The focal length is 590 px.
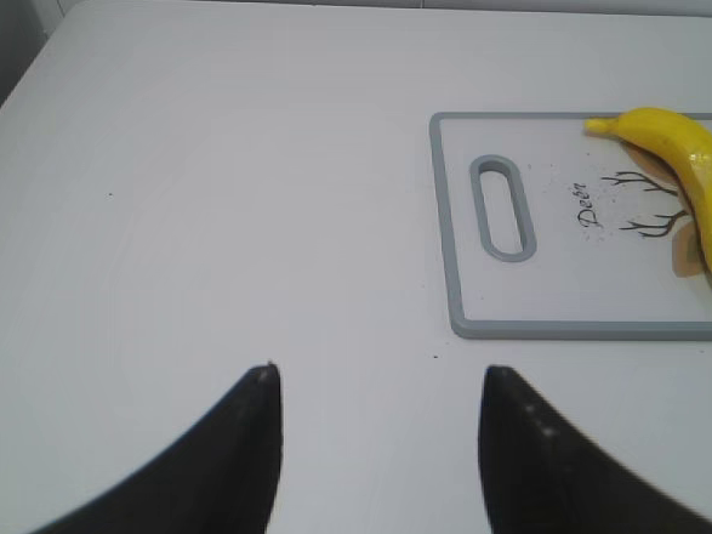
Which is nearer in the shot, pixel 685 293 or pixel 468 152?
pixel 685 293

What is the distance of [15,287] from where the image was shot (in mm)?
417

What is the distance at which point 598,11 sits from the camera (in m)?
0.66

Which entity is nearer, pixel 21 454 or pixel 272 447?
pixel 272 447

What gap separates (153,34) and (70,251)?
0.946 feet

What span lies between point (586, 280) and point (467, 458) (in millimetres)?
155

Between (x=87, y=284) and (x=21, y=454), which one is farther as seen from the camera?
(x=87, y=284)

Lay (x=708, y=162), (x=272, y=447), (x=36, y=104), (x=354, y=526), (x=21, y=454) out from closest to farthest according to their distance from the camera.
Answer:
(x=272, y=447), (x=354, y=526), (x=21, y=454), (x=708, y=162), (x=36, y=104)

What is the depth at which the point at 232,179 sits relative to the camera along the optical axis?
48.2cm

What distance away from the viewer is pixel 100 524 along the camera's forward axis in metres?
0.07

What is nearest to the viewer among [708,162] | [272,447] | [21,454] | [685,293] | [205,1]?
[272,447]

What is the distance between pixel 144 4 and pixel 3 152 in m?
0.25

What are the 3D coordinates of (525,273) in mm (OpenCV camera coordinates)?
(119, 5, 415)

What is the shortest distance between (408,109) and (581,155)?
0.16 m

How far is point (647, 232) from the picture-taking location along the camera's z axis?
43.7cm

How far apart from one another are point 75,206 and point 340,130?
0.22m

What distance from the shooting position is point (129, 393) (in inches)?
14.41

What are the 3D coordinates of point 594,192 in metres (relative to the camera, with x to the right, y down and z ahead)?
(0.187, -0.058, 0.462)

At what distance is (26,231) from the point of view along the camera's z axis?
44.9 cm

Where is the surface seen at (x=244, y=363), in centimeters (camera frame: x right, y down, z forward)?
(-7.0, 6.1, 37.8)

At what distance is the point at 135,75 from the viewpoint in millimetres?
570

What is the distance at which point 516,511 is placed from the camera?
9.7 centimetres

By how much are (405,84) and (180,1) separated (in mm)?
283
